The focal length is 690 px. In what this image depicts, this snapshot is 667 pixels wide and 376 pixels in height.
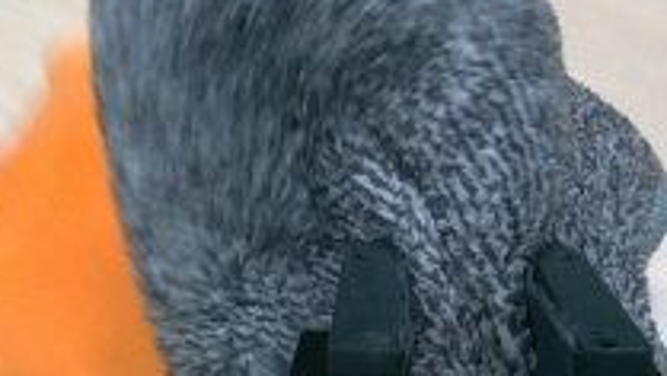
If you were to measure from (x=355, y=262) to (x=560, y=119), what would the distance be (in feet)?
0.121

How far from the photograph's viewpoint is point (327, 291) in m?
0.095

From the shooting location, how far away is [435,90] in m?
0.098

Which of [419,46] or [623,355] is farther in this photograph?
[419,46]

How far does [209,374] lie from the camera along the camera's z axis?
9.4 cm

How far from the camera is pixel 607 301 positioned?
8.0cm

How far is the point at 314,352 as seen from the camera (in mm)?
87

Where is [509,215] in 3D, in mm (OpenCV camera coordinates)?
(24, 4, 92)

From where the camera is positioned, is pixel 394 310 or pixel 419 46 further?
pixel 419 46

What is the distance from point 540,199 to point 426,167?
0.054 ft

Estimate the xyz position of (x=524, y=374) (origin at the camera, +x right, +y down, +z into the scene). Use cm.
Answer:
(2.4, 2.3, 8.3)

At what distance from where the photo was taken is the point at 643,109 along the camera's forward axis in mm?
273

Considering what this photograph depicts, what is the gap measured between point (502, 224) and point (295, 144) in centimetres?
3.2

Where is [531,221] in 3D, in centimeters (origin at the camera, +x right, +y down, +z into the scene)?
(2.7, 0.5, 9.2)

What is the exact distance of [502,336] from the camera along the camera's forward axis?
3.36 inches

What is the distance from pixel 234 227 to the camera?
0.334 ft

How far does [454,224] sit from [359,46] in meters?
0.029

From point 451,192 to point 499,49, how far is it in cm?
2.3

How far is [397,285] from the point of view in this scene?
8.5cm

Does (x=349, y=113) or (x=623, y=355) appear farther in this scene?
(x=349, y=113)

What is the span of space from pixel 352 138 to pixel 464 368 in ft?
0.118
